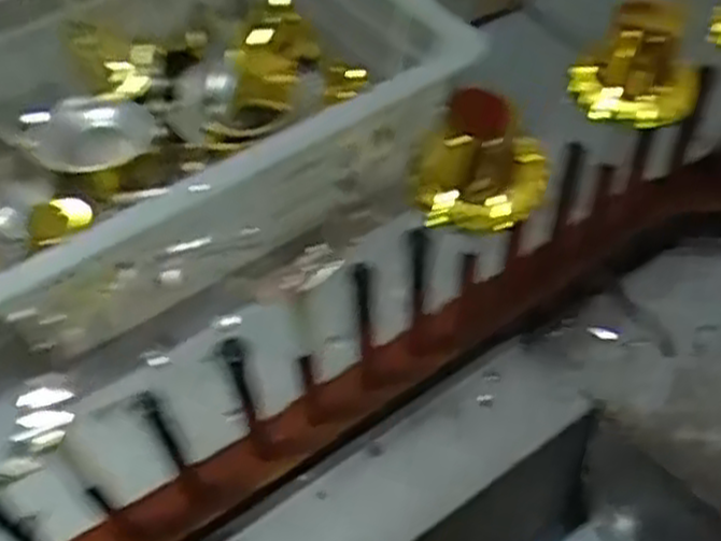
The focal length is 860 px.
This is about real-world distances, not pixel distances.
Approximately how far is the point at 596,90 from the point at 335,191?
0.343 m

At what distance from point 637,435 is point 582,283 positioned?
0.177 meters

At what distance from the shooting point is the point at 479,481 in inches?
27.49

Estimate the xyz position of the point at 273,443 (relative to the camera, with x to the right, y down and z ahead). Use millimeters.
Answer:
(-67, 137, 684)

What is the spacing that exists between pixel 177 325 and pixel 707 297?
505mm

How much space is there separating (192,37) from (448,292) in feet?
1.327

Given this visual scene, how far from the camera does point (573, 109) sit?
2.263ft

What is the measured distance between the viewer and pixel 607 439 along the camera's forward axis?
70.3 cm

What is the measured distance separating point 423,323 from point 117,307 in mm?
255

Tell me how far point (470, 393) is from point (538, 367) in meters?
0.073

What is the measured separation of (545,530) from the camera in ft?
2.699

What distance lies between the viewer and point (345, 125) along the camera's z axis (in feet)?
2.824

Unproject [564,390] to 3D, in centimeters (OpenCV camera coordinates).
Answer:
(18.3, 10.8, 74.9)

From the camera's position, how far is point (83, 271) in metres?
0.743

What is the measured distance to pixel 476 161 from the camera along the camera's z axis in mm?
555

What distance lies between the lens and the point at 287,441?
68.6cm

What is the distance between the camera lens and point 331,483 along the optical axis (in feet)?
2.229

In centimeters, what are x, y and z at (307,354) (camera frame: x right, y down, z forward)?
(-3.7, 6.1, 62.6)
